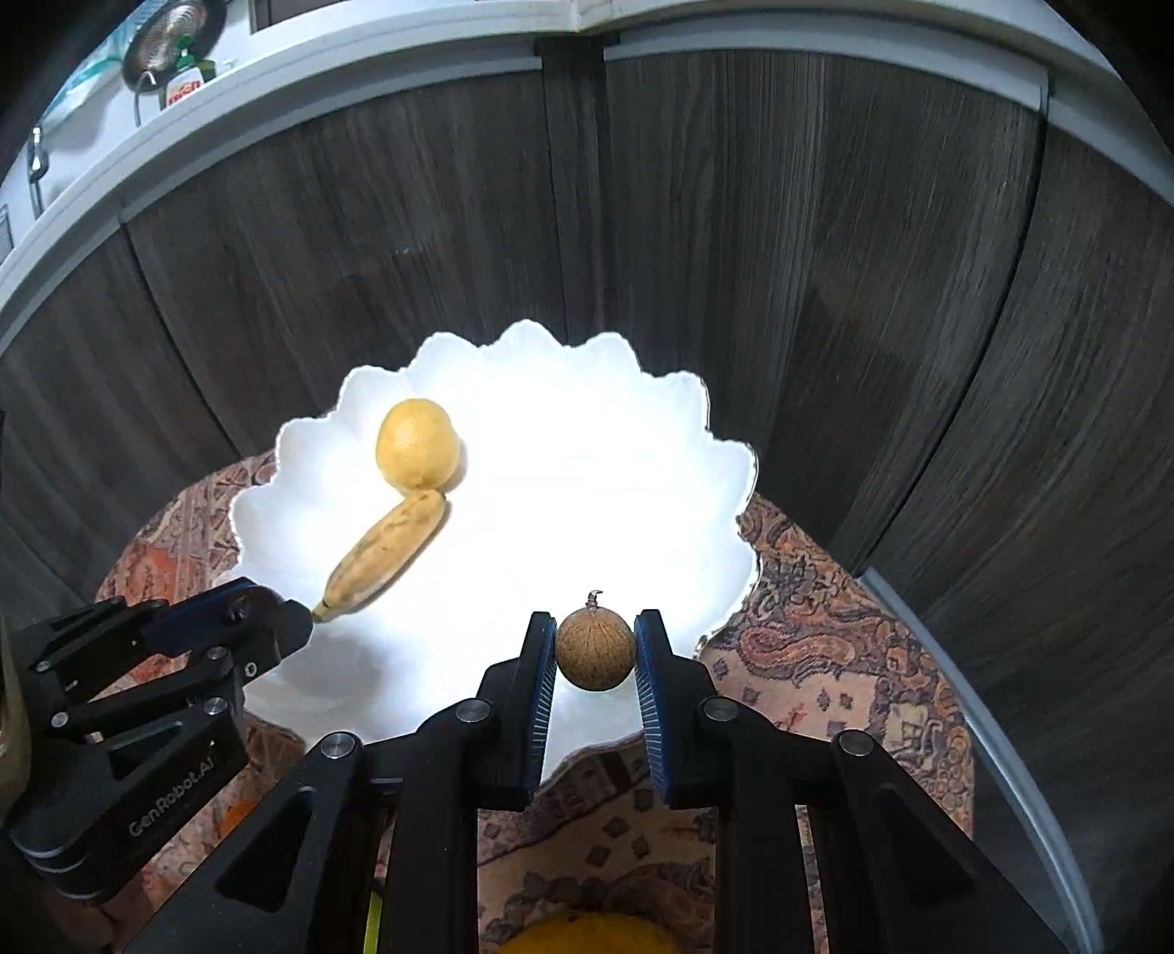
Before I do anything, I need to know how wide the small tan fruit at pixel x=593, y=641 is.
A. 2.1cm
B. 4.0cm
A.
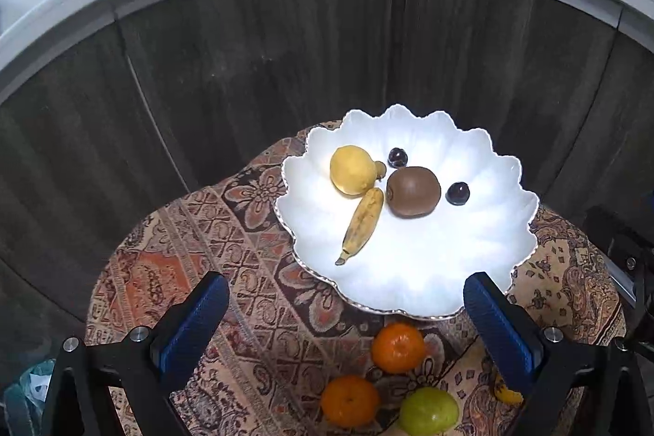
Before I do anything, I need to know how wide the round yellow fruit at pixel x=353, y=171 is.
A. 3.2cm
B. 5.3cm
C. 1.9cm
B.
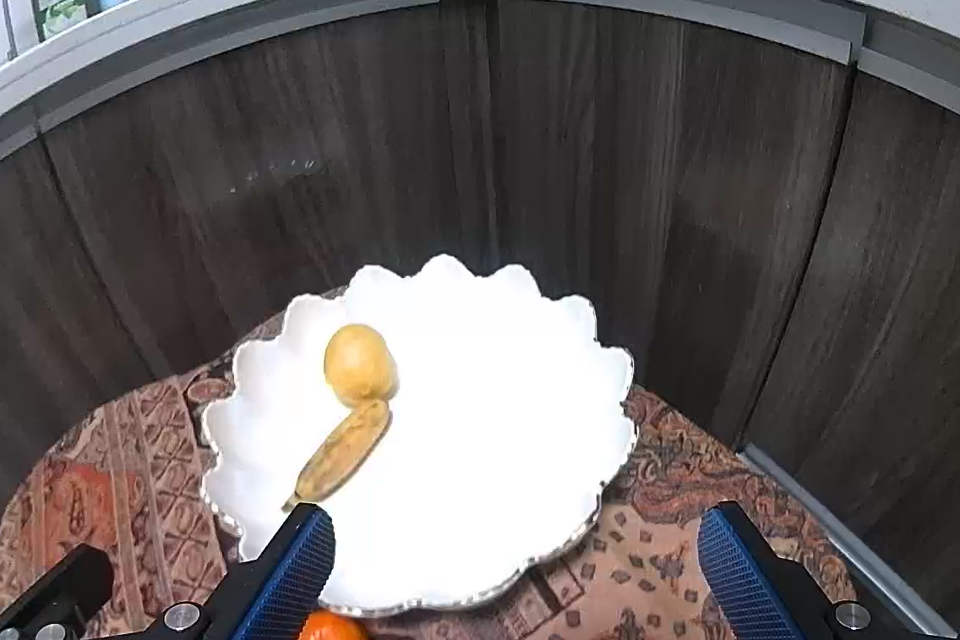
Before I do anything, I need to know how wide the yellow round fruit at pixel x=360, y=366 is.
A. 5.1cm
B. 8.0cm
A.
